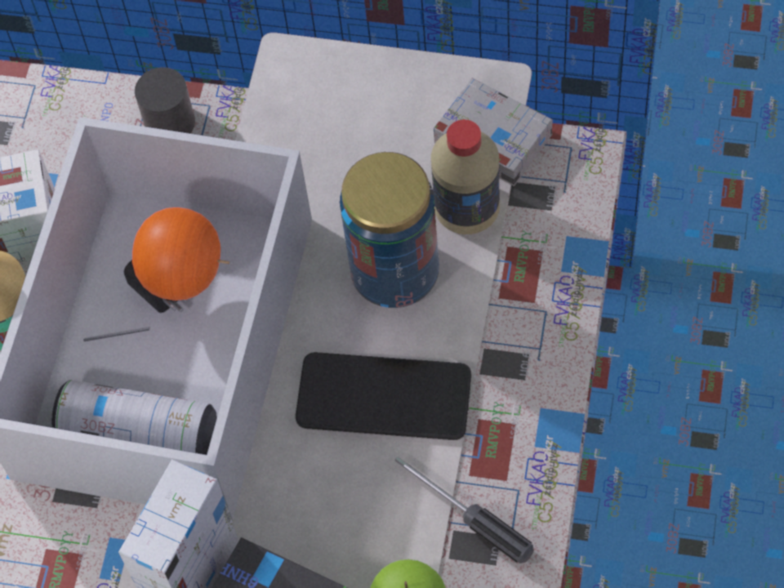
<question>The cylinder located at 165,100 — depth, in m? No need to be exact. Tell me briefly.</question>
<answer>Maybe 1.8 m.</answer>
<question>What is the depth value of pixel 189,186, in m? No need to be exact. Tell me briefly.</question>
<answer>Roughly 1.8 m.</answer>
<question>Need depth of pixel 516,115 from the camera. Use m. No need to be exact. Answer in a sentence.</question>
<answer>I'd say 1.8 m.</answer>
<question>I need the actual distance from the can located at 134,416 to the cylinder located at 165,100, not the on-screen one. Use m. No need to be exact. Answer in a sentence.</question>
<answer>That's roughly 0.3 m.</answer>
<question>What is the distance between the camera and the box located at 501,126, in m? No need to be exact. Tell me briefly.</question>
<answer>1.8 m or so.</answer>
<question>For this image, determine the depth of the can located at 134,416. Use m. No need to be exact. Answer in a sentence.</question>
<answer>The depth is 1.7 m.</answer>
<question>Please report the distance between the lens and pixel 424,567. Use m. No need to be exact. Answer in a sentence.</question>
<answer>I'd estimate 1.6 m.</answer>
